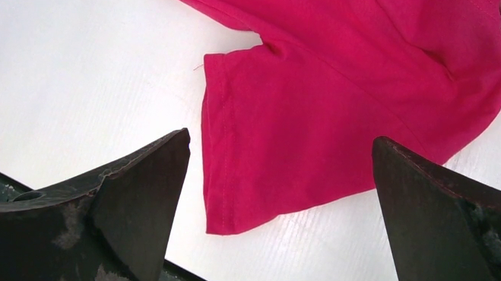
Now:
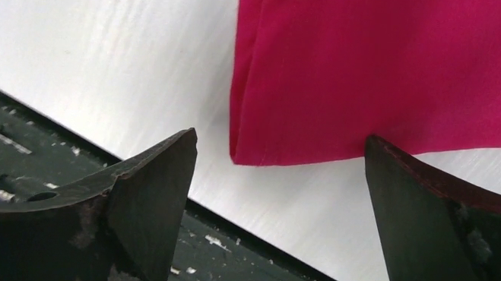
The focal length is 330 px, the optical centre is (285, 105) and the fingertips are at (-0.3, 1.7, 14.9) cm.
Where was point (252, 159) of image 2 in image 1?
[220, 231]
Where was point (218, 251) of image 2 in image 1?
out of view
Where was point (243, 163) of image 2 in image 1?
[212, 233]
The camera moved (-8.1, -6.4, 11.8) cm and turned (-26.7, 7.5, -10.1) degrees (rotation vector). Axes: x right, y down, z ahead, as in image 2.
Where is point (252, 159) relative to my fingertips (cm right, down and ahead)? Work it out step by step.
Match in image 1: (220, 231)
Lens distortion: small
Corrected for the turn = (220, 231) rotated by (26.7, -7.5, 10.1) degrees = (171, 57)
Disparity in y = 57 - 159 = -102 px
Pixels from centre = 57 - 105 = -48 px
Depth = (focal length · move down - pixels from centre · move ahead) / disparity = (330 · (-6.4) - (-48) · 11.8) / (-102) = (-2112 - (-566.4)) / (-102) = -1545.6 / (-102) = 15.2 cm
Right of the camera = (x - centre x) · depth / focal length = (252 - 285) · 15.2 / 330 = -1.5 cm
Down from the camera = (y - centre y) · depth / focal length = (159 - 105) · 15.2 / 330 = 2.5 cm
From the fingertips = (right, down, depth) - fingertips = (-1.5, 2.5, 15.2) - (-0.3, 1.7, 14.9) = (-1.2, 0.8, 0.3) cm
Between the fingers? yes
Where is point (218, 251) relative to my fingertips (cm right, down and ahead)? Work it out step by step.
Match in image 1: out of view, so can't triangulate
Estimated depth ≈ 18.8 cm
Right of the camera = (x - centre x) · depth / focal length = (218 - 285) · 18.8 / 330 = -3.8 cm
Down from the camera = (y - centre y) · depth / focal length = (251 - 105) · 18.8 / 330 = 8.3 cm
From the fingertips = (right, down, depth) - fingertips = (-3.8, 8.3, 18.8) - (-0.3, 1.7, 14.9) = (-3.5, 6.6, 3.9) cm
Between the fingers? no
